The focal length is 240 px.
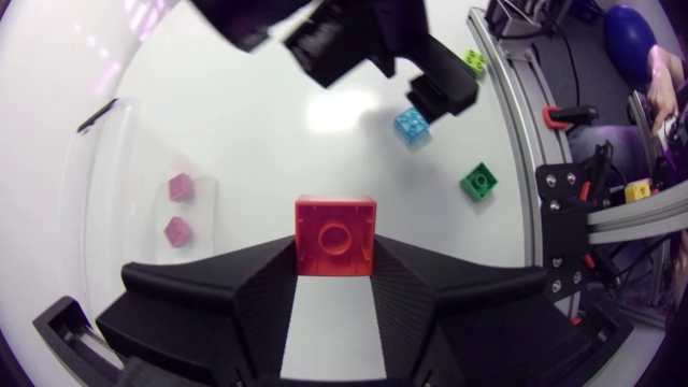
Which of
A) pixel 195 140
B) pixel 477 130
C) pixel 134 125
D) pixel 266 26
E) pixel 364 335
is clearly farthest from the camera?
pixel 195 140

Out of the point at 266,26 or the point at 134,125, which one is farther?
the point at 134,125

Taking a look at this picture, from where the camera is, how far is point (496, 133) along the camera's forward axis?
0.858 feet

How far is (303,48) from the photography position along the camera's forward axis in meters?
0.14

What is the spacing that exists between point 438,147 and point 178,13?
2.541 ft

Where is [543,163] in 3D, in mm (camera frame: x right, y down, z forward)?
(249, -14, 210)

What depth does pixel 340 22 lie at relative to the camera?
127mm

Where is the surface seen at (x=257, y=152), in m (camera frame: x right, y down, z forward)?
(-0.101, -0.031, 0.310)

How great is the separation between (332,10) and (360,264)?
14.7cm

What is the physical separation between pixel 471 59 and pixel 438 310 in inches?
13.40

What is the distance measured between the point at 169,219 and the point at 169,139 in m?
0.22

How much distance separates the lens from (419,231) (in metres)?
0.25

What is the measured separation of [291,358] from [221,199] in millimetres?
226

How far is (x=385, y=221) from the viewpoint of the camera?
10.23 inches

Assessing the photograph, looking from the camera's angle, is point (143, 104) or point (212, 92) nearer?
point (212, 92)

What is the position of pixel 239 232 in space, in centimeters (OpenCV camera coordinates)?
(-12.0, 7.3, 28.6)

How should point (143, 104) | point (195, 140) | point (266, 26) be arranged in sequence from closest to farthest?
point (266, 26), point (195, 140), point (143, 104)

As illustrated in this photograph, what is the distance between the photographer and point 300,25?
0.14 metres

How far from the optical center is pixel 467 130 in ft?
0.88

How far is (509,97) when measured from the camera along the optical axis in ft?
0.80

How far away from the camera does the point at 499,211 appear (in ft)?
0.78

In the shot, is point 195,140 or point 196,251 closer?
point 196,251

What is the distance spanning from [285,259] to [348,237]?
0.101ft
